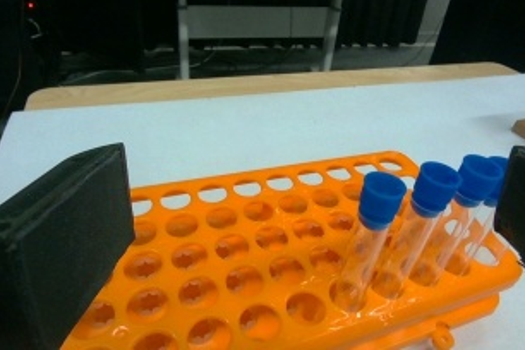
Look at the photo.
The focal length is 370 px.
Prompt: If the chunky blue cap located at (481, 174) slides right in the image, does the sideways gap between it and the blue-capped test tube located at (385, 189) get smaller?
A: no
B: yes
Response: A

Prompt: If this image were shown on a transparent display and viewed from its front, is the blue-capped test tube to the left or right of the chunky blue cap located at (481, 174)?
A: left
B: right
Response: A

